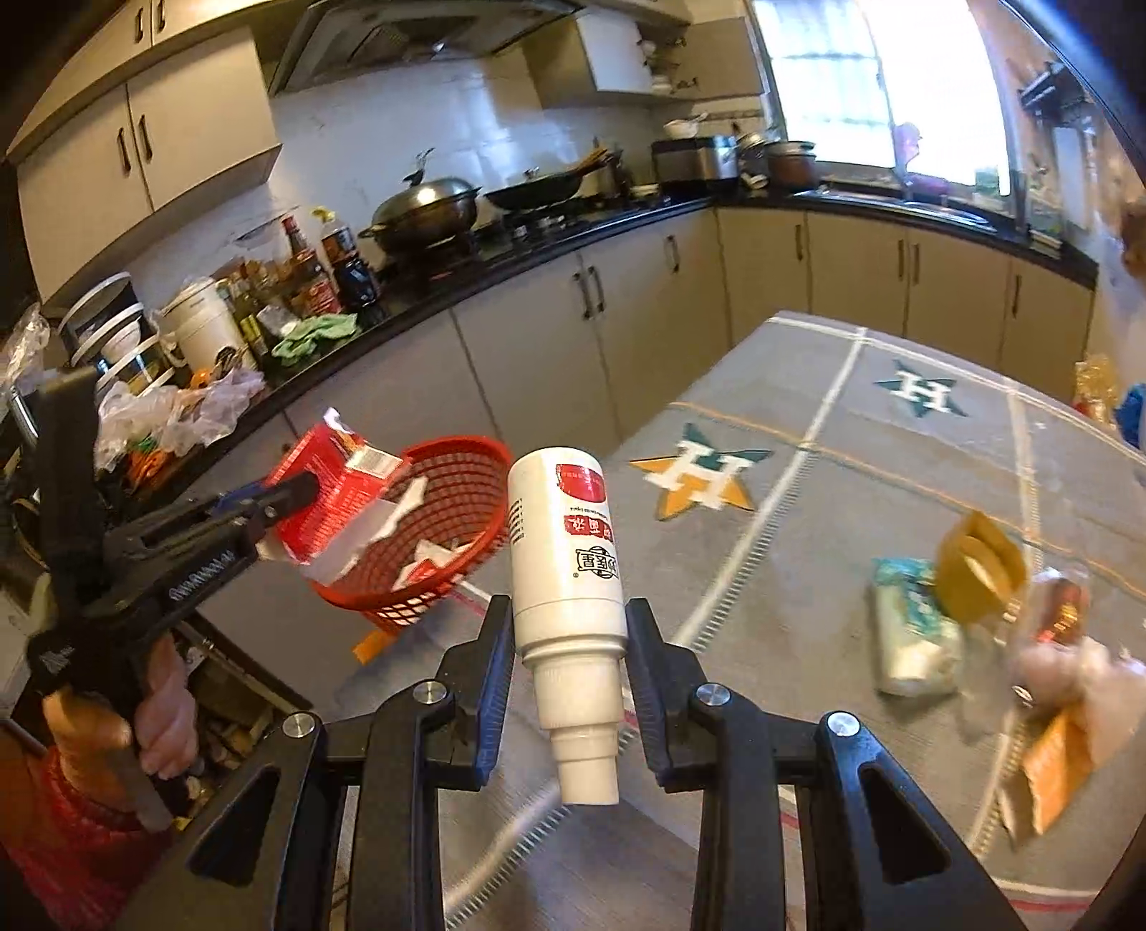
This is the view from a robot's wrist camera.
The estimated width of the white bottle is 3 cm.
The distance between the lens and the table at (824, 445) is 30 cm.
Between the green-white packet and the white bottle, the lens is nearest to the white bottle.
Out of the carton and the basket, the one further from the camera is the basket.
